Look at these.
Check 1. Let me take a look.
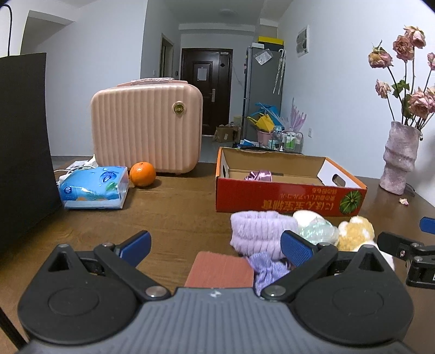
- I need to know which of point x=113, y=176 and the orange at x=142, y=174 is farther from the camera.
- The orange at x=142, y=174 is further.
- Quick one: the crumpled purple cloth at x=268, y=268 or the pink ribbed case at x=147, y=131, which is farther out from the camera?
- The pink ribbed case, it's more distant.
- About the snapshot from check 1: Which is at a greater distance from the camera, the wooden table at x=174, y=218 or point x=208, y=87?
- Farther: point x=208, y=87
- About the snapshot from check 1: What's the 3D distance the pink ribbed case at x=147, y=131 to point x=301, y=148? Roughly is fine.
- The distance is about 1.88 m.
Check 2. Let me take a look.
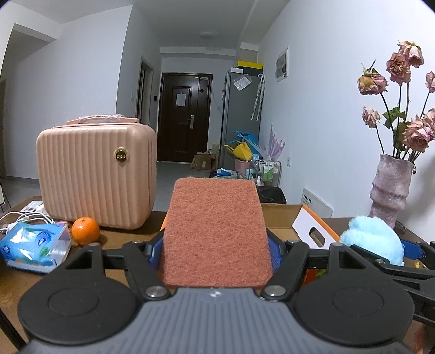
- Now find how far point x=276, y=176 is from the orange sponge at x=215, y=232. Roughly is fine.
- Just about 1.99 m.
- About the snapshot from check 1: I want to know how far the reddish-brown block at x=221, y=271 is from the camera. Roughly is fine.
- 0.21 m from the camera.
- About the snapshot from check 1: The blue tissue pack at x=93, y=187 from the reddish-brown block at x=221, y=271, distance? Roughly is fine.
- About 0.29 m apart.
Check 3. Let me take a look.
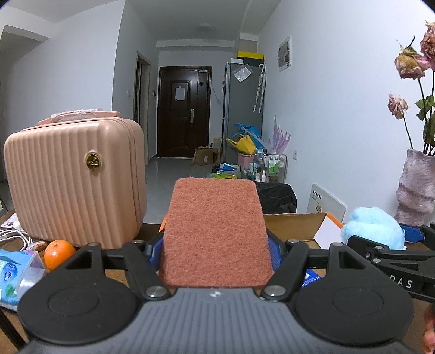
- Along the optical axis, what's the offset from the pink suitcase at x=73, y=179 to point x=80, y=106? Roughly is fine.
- It's 1.84 m farther away.
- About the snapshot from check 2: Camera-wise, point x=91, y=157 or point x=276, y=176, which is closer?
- The closer one is point x=91, y=157.
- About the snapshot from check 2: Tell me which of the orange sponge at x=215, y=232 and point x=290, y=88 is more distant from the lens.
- That's point x=290, y=88.
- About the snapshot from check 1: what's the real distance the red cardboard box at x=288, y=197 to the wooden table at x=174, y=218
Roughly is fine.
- Roughly 0.21 m in a straight line.
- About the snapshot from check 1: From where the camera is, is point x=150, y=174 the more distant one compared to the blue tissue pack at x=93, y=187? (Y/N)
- Y
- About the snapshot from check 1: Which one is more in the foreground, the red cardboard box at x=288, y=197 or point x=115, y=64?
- Pretty sure it's the red cardboard box at x=288, y=197.
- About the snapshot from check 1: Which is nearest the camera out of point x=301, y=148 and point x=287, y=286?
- Point x=287, y=286 is closer to the camera.
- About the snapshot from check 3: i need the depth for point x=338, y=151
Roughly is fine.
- Looks like 1.06 m.
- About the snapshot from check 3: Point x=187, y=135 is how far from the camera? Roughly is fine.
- 4.54 m, roughly.
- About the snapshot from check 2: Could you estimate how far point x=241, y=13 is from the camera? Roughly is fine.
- Looks like 2.24 m.
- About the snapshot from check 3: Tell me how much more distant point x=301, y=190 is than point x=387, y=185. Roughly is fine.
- 0.92 m farther.
